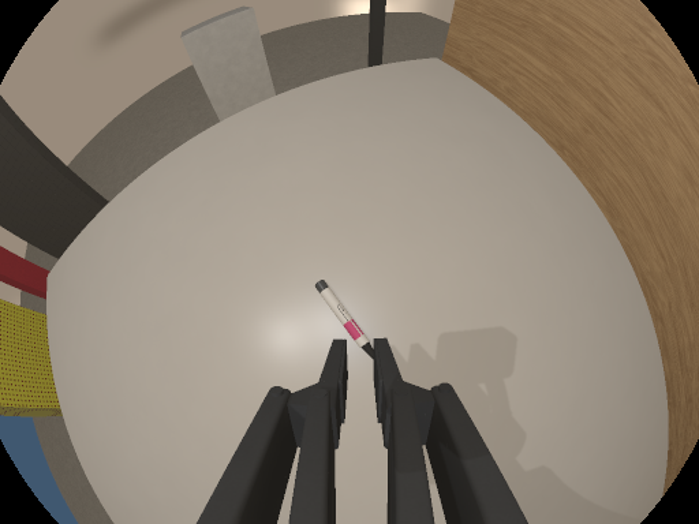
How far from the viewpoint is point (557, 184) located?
0.917ft

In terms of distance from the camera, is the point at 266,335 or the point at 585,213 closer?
the point at 266,335

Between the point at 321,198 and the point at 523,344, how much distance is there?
0.279 m

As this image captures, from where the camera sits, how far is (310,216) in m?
0.259

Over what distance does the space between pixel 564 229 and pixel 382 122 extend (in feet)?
1.018

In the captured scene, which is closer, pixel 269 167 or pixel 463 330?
pixel 463 330

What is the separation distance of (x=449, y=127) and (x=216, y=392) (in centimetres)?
45.8

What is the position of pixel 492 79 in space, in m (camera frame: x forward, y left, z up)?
(0.360, -0.310, 0.396)

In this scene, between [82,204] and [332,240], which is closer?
[332,240]

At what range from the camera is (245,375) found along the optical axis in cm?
20.4

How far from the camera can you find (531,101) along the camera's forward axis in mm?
313

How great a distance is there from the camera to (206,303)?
0.228 m

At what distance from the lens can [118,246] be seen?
10.08 inches

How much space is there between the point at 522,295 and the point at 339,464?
0.259 metres

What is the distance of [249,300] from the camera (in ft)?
0.751

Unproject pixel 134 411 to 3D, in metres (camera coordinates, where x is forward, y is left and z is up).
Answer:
(0.179, 0.271, -0.188)

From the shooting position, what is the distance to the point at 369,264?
240mm
